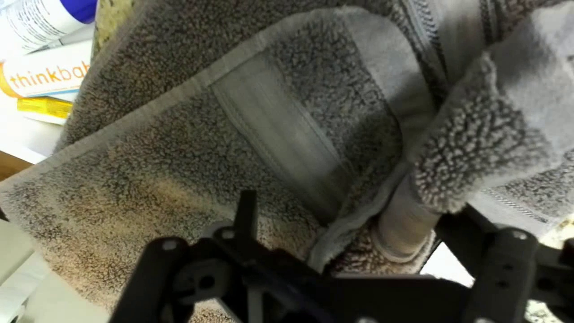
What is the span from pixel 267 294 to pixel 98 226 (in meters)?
0.176

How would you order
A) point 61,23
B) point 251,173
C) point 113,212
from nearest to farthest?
point 251,173 < point 113,212 < point 61,23

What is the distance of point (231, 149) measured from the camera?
167mm

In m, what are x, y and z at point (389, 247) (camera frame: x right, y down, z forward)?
(0.045, 0.038, 0.146)

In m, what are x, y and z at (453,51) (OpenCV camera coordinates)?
(0.068, -0.046, 0.135)

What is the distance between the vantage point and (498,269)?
3.54 inches

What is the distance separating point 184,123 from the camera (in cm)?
16.7

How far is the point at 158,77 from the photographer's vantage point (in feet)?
0.532

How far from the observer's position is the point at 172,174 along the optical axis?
7.25 inches

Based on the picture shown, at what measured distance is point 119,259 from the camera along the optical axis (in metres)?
0.243

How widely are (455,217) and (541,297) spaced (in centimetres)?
4.0

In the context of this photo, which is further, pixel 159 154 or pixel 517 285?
pixel 159 154

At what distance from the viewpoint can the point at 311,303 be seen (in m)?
0.076

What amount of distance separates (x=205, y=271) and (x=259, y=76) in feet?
0.279

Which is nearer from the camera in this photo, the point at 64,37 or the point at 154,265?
the point at 154,265

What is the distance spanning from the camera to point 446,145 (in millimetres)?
120

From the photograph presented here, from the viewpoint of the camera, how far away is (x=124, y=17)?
0.165 m

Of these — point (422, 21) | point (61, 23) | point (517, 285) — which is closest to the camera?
point (517, 285)

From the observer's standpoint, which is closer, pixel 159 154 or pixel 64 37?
pixel 159 154

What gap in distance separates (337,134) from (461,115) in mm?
52

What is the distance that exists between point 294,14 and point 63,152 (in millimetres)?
157

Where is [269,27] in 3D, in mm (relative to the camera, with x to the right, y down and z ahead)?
(-8, -57, 139)

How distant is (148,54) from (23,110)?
27.5 cm
